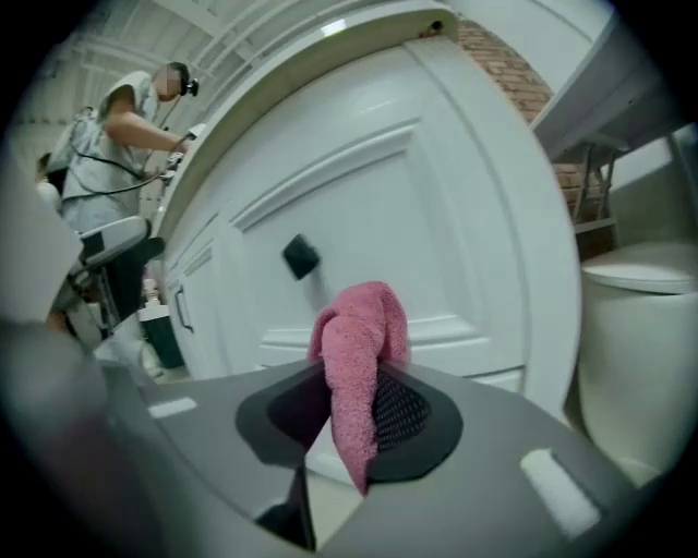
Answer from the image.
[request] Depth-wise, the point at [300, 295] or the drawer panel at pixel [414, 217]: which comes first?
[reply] the drawer panel at pixel [414, 217]
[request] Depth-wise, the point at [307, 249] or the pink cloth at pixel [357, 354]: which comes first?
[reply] the pink cloth at pixel [357, 354]
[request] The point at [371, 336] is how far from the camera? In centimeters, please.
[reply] 9.5 cm
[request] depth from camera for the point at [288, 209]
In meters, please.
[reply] 0.142 m
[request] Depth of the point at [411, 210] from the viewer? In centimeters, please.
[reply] 10.4 cm
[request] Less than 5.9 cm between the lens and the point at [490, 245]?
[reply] no
